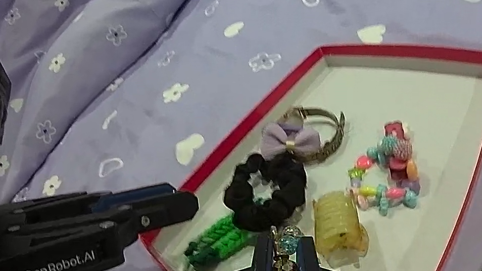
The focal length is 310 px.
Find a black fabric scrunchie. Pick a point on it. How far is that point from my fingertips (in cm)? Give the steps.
Where the fingertips would meet: pixel (283, 251), depth ≈ 12.9 cm
Black fabric scrunchie: pixel (289, 179), depth ≈ 22.9 cm
Ahead = object depth − fingertip depth = 22.9 − 12.9 = 10.0 cm
Right of the fingertips ≈ 0.5 cm
Down from the fingertips ≈ -2.6 cm
Total distance = √(ahead² + right² + down²) = √(10.0² + 0.5² + (-2.6)²) = 10.3 cm
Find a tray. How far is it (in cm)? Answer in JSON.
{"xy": [444, 92], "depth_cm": 24.9}
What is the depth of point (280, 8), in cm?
46.5
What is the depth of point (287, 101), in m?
0.33
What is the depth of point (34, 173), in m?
0.48
